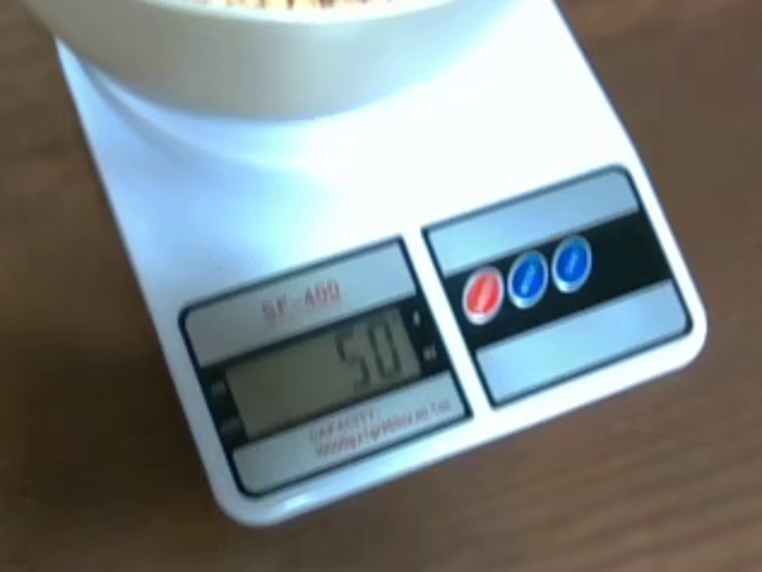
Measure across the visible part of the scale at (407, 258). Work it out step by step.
Physical span: about 15.0 cm
Opposite edges: (145, 293), (620, 123)
Span in the image = sqrt((620 - 145)^2 + (293 - 123)^2) = 505 px
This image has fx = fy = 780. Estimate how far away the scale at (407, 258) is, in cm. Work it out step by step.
Depth = focal length * physical span / span in the image = 780 * 15.0 / 505 = 23.2 cm
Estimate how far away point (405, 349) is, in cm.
21.8
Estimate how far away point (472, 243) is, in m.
0.22
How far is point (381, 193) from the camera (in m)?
0.22
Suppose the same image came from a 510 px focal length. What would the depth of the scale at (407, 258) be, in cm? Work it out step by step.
Depth = focal length * physical span / span in the image = 510 * 15.0 / 505 = 15.1 cm
